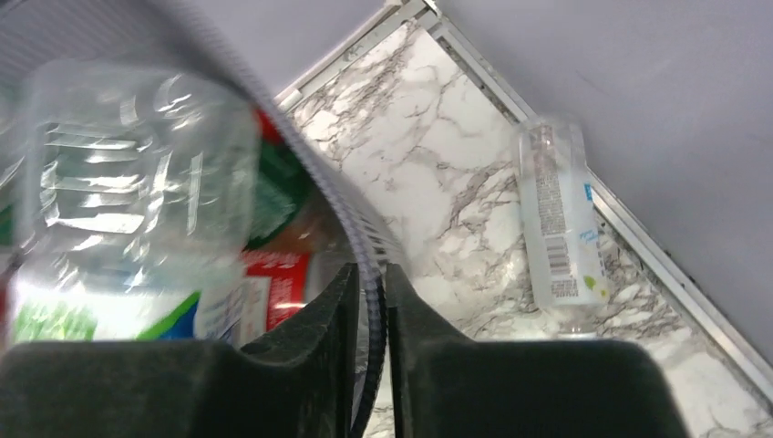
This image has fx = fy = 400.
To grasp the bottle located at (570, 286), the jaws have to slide right.
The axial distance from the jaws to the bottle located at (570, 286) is 0.084m.
